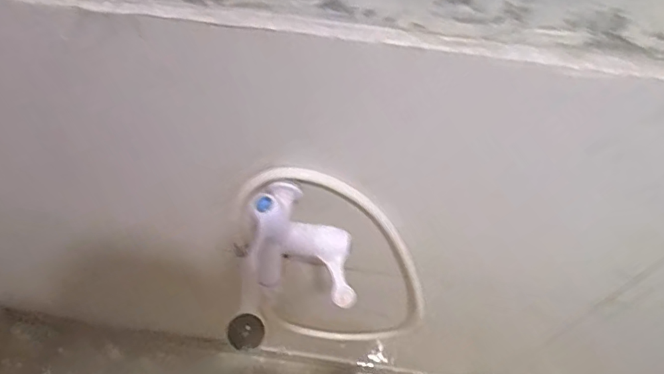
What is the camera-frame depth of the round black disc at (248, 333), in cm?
81.6
